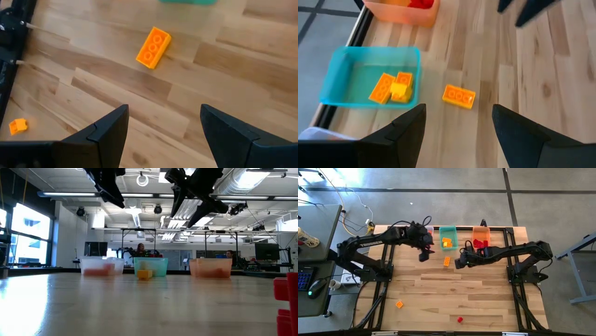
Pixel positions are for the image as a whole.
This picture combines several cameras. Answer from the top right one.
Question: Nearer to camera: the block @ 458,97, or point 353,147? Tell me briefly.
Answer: Point 353,147, it seems.

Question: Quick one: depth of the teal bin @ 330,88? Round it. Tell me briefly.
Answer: Maybe 30cm.

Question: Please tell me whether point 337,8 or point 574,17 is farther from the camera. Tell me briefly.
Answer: Probably point 337,8.

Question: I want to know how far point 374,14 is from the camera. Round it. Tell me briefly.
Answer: 41cm from the camera.

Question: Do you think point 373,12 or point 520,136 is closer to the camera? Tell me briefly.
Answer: Point 520,136, by the look of it.

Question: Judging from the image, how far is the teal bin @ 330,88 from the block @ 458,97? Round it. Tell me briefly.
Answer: 26cm

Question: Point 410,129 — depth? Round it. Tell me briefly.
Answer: I'd say 7cm.

